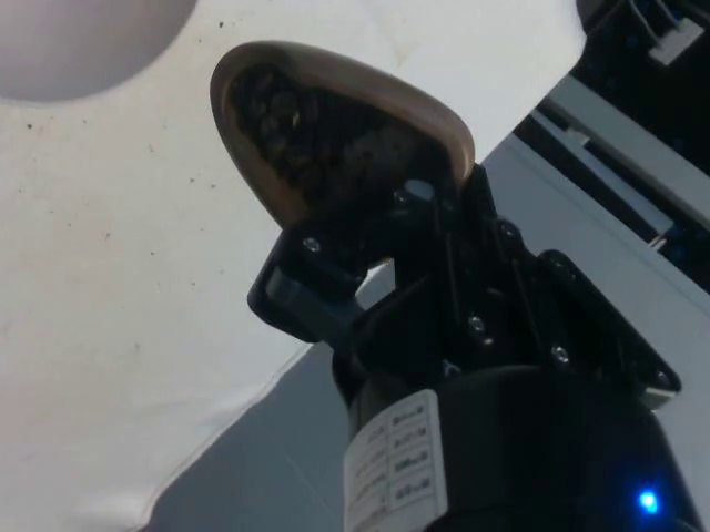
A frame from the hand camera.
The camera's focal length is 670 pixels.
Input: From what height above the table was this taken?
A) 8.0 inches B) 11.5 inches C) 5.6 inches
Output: B
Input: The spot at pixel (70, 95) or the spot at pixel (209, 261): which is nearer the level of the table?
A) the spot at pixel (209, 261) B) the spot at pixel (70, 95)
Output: A
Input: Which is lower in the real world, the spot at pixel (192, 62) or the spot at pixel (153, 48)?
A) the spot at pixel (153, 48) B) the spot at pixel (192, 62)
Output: B
